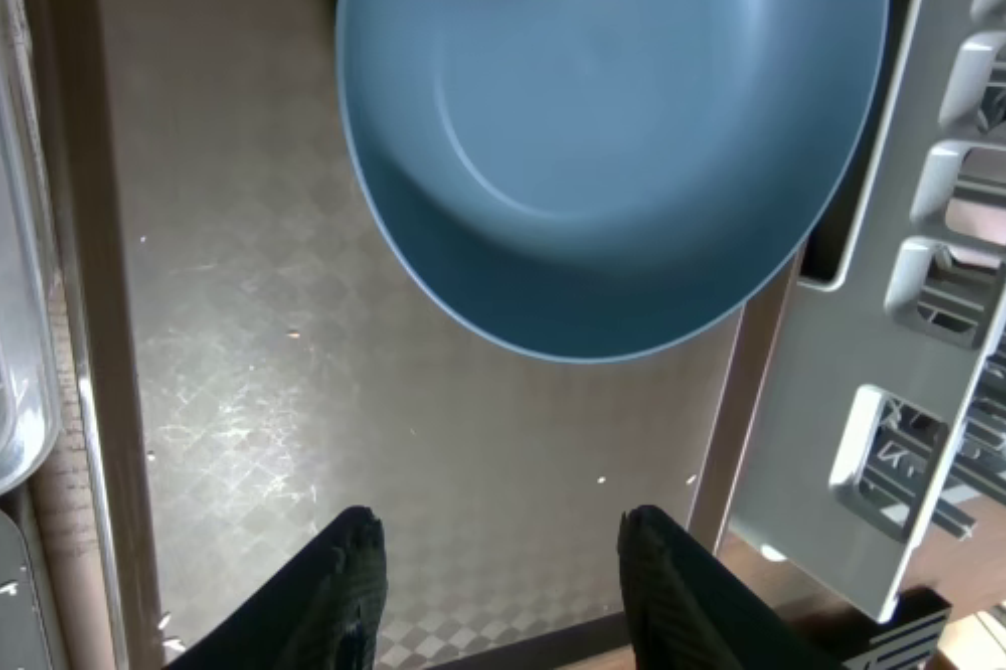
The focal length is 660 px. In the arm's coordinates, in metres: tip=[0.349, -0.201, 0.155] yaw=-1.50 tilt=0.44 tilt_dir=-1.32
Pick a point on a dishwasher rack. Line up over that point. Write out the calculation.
Dishwasher rack: at (868, 359)
Spot straight below the gripper: (302, 249)
Error right in the picture ≈ 0.236 m
Error up in the picture ≈ -0.063 m
Picture right, in the arm's axes = (cos(yaw), sin(yaw)) = (cos(-1.50), sin(-1.50)) = (0.071, -0.997)
Picture up, in the arm's axes = (-sin(yaw), cos(yaw)) = (0.997, 0.071)
Move = error right × picture right + error up × picture up = 0.236 × (0.071, -0.997) + (-0.063) × (0.997, 0.071) = (-0.046, -0.240) m
Target = tip + move = (0.349, -0.201) + (-0.046, -0.240) = (0.303, -0.441) m
Length of the move = √((-0.046)² + (-0.240)²) = 0.244 m
Lined up already (within 0.02 m)? 0.244 ≥ 0.02, so no
